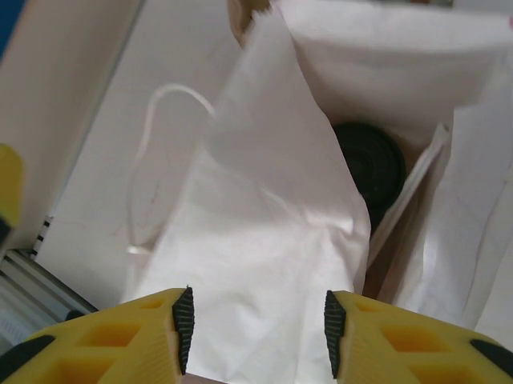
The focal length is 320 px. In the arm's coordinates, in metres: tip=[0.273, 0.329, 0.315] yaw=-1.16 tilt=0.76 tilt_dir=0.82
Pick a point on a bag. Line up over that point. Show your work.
Bag: pixel (266, 232)
Spot straight below the gripper: (305, 288)
Error right in the image ≈ -0.015 m
Error up in the image ≈ 0.026 m
Image right, in the arm's axes = (cos(yaw), sin(yaw)) = (cos(-1.16), sin(-1.16)) = (0.399, -0.917)
Image up, in the arm's axes = (-sin(yaw), cos(yaw)) = (0.917, 0.399)
Move = error right · image right + error up · image up = -0.015 · (0.399, -0.917) + 0.026 · (0.917, 0.399) = (0.018, 0.024) m
Target = tip + move = (0.273, 0.329) + (0.018, 0.024) = (0.291, 0.353) m
Length of the move = √(0.018² + 0.024²) = 0.030 m
Lined up before the move (within 0.02 m)? 0.030 ≥ 0.02, so no
